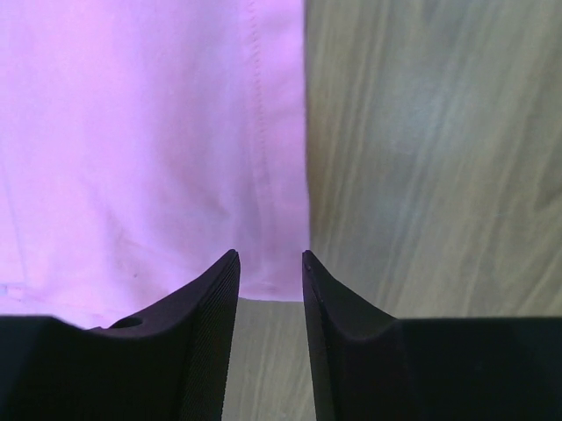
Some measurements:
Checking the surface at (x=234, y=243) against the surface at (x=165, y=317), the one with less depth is the surface at (x=165, y=317).
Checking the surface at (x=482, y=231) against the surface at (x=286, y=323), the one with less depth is the surface at (x=482, y=231).
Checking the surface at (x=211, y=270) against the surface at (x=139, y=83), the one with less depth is the surface at (x=211, y=270).
